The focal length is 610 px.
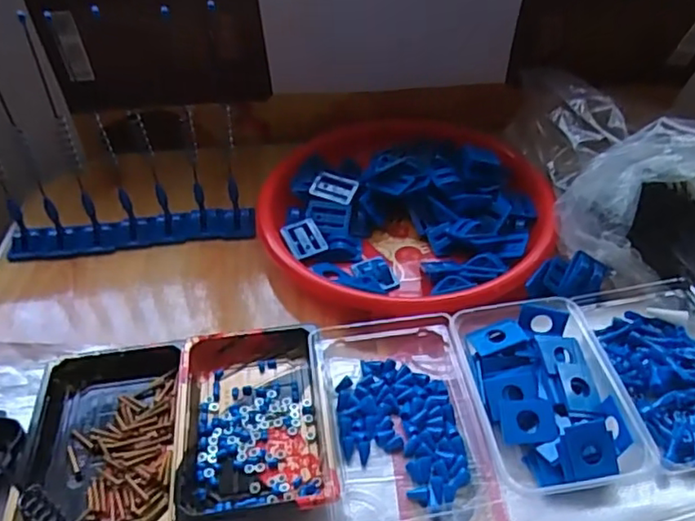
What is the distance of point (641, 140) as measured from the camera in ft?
1.884

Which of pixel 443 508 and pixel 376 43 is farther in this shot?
pixel 376 43

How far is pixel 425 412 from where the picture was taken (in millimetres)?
479

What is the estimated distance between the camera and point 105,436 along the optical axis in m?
0.483

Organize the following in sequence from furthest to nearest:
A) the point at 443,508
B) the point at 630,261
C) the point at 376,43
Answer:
1. the point at 376,43
2. the point at 630,261
3. the point at 443,508

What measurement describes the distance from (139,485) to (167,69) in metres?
0.471

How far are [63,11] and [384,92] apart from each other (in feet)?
1.198

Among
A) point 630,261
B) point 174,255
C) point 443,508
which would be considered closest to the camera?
point 443,508

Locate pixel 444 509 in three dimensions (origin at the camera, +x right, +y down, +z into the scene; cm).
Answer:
(6.8, 17.4, 42.3)

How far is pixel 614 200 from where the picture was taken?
1.842ft

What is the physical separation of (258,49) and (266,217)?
0.222m

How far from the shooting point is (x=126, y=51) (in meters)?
0.710

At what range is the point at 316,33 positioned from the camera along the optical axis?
731 mm

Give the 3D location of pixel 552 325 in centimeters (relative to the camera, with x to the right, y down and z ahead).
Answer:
(17.7, 5.6, 51.6)

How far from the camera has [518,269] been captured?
0.551m

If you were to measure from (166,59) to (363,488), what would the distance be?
1.713 ft

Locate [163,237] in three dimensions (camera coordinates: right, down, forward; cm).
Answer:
(-19.1, -2.4, 66.4)

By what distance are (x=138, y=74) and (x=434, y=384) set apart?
0.496 m

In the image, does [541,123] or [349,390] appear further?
[541,123]

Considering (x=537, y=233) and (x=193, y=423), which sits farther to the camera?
(x=537, y=233)

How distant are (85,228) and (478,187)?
1.360 ft

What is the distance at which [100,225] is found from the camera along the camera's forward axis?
65.4cm

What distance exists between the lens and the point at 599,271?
1.820 ft
